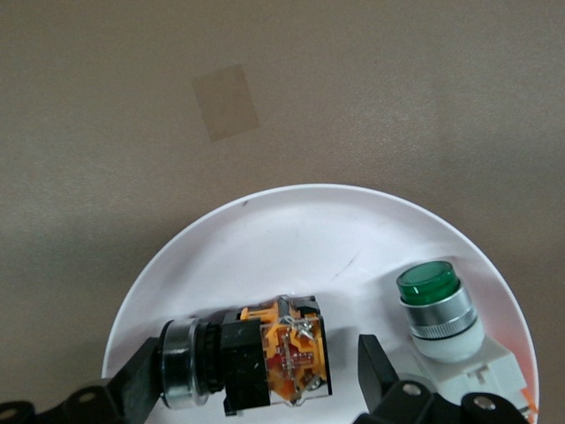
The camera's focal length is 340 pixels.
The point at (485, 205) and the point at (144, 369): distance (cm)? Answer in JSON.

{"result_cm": 16.0}

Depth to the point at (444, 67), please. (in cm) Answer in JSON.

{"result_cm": 15.1}

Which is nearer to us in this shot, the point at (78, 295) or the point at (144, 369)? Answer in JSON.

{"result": "point at (144, 369)"}

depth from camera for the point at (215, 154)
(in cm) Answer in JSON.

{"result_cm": 15.3}

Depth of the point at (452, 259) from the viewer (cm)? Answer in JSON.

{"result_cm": 14.7}

